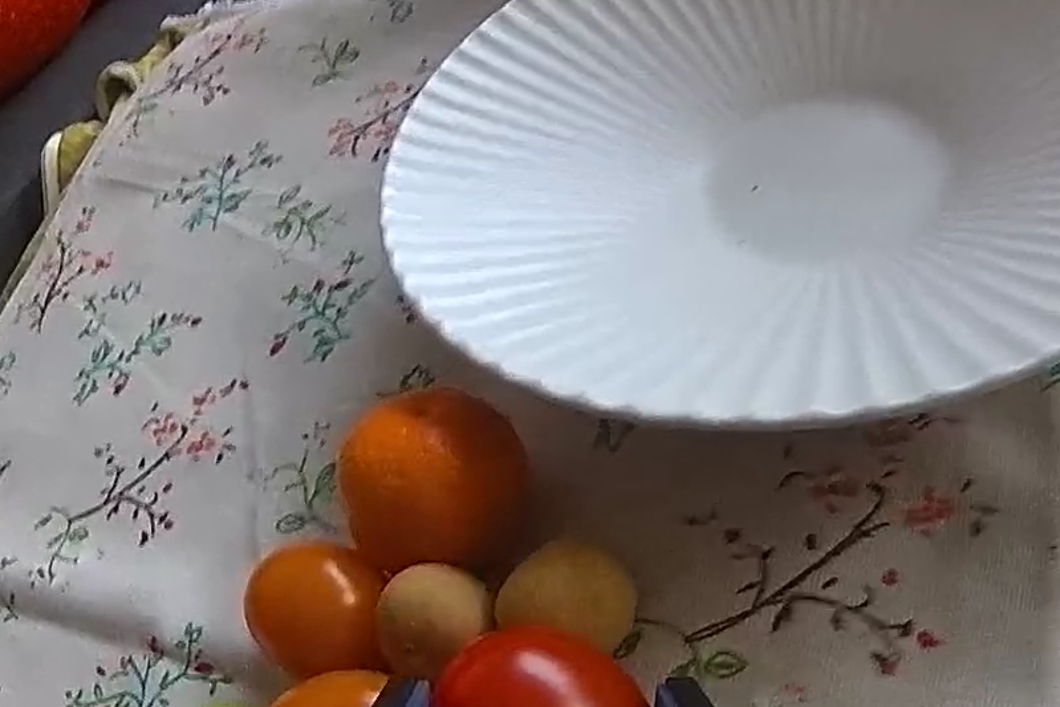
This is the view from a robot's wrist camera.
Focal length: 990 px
If you covered the right half of this photo with your hand, would most of the white ribbed plate @ x=825, y=154 still be visible? No
Scanning sideways across the image, starting from which edge, left or right, would the white ribbed plate @ x=825, y=154 turn up later? Left
